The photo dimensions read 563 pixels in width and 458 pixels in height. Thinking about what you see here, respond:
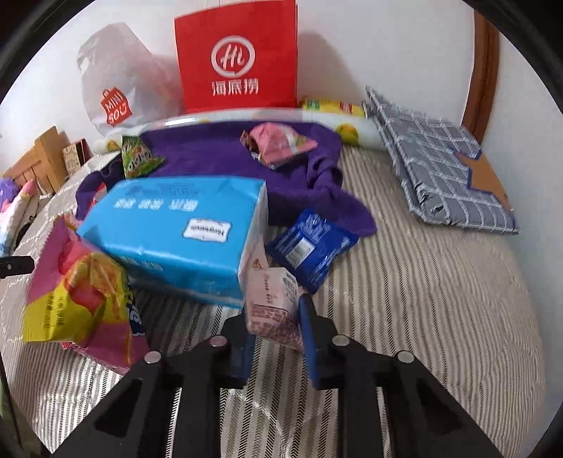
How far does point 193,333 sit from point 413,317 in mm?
168

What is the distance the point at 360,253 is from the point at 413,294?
6.2 centimetres

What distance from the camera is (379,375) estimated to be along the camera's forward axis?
2.42 inches

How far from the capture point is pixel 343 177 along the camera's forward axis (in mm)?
270

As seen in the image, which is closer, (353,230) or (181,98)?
(353,230)

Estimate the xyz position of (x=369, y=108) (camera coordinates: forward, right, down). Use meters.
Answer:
(0.364, 0.194, -0.291)

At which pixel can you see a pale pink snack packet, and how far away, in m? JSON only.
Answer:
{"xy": [271, 299], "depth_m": 0.104}

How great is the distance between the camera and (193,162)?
0.286 meters

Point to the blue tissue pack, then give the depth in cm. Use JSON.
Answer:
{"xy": [183, 226], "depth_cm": 12.2}

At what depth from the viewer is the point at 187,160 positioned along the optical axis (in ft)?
0.958

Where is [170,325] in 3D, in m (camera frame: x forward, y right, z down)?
(0.138, -0.079, 0.059)

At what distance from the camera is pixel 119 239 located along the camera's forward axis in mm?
116

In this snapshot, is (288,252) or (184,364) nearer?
(184,364)

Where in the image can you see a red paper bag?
(236, 56)

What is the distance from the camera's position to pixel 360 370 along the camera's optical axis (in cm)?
6.1

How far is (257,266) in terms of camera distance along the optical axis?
0.135m

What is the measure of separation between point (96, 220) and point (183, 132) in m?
0.274

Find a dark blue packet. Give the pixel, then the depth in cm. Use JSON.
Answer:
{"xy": [310, 247], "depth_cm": 16.7}

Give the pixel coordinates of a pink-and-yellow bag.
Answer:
(81, 292)

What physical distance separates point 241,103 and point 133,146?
215 millimetres

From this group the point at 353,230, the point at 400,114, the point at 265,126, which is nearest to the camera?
the point at 353,230

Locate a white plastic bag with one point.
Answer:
(113, 92)

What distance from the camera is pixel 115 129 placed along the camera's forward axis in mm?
345
